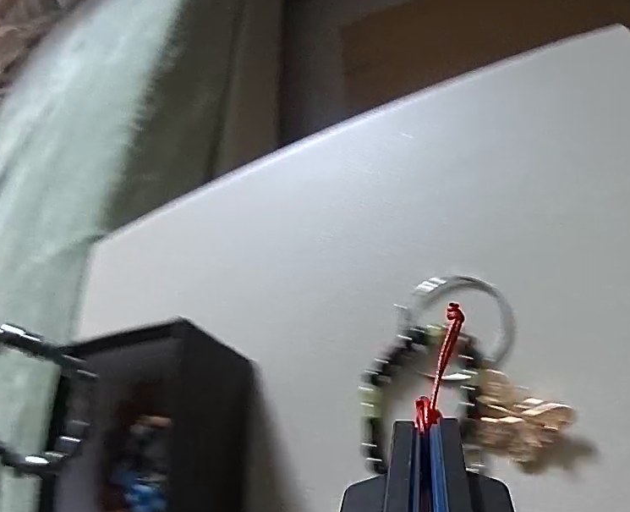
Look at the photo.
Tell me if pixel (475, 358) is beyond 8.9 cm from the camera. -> Yep.
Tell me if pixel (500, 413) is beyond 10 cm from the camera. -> Yep.
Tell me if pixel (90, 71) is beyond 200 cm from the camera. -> Nope.
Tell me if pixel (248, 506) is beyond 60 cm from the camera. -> Nope.
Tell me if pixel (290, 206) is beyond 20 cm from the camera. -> Yep.
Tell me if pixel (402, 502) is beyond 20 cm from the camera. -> Nope.
